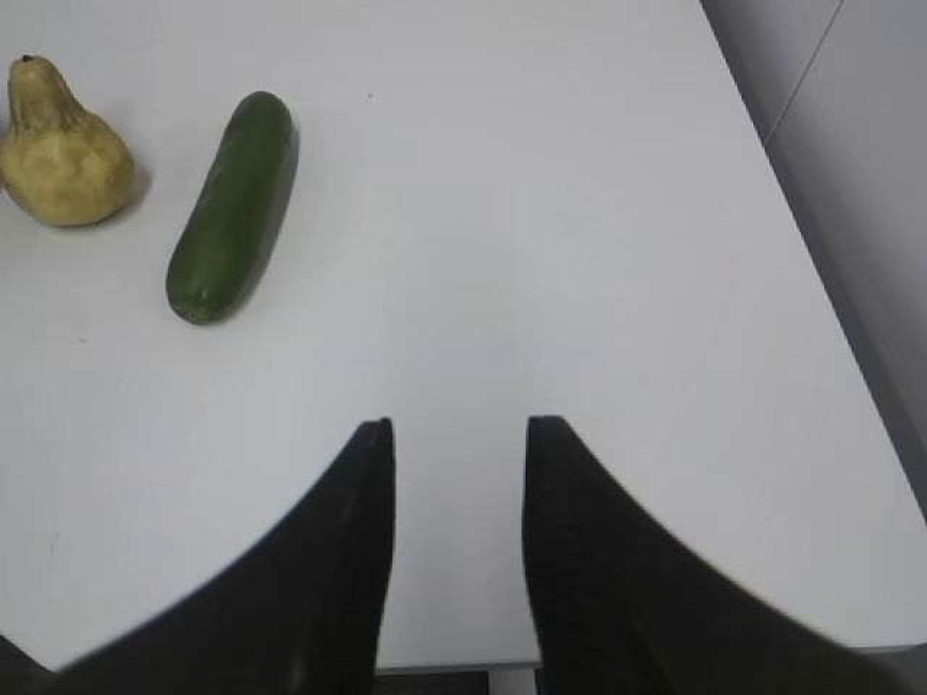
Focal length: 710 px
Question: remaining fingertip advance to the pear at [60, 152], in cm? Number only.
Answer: 29.4

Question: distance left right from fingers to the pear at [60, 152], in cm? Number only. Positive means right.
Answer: -20.9

